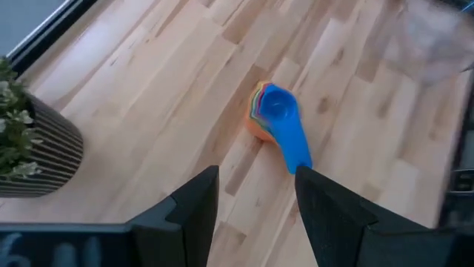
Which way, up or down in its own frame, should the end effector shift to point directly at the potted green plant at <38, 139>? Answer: Down
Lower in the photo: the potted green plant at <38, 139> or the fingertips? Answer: The fingertips
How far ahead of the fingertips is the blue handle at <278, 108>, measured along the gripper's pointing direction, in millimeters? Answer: 261mm
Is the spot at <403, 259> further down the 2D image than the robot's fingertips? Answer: Yes
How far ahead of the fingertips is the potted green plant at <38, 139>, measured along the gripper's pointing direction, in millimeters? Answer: 119mm
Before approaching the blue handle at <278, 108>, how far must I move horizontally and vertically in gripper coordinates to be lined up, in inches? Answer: Right 2.0in / down 1.2in
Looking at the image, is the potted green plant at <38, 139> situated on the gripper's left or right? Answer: Left
